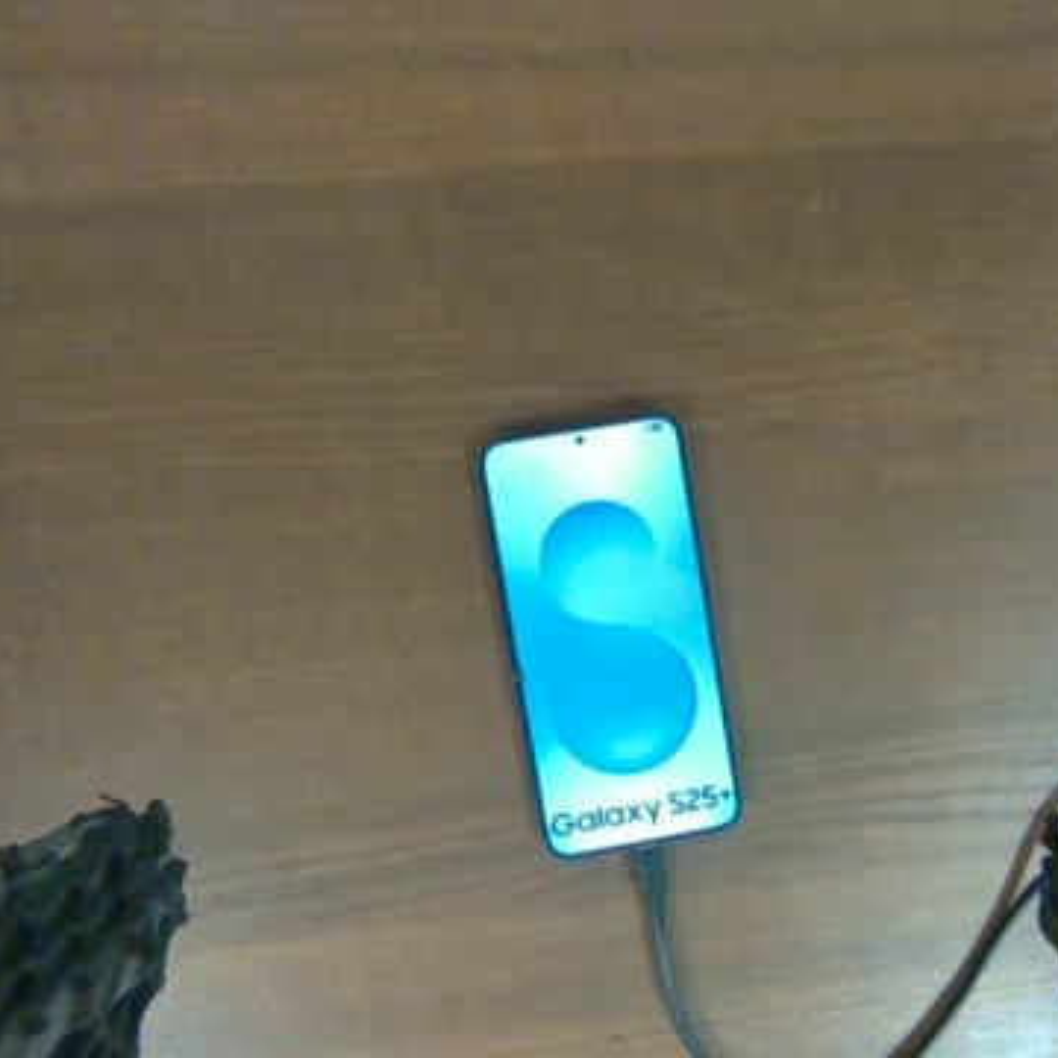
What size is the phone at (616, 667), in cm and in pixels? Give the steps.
Real size ≈ 15.7 cm
Endpoints: (577, 430), (645, 841)
Apparent size = √((645 − 577)² + (841 − 430)²) = 417 px
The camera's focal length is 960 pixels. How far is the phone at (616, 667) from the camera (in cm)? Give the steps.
Distance = focal length × real size ÷ apparent size = 960 × 15.7 ÷ 417 = 36.1 cm
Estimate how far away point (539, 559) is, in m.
0.35
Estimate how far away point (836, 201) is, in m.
0.37
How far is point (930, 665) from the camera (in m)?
0.38
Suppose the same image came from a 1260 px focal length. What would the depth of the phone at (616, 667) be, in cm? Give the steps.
Distance = focal length × real size ÷ apparent size = 1260 × 15.7 ÷ 417 = 47.4 cm
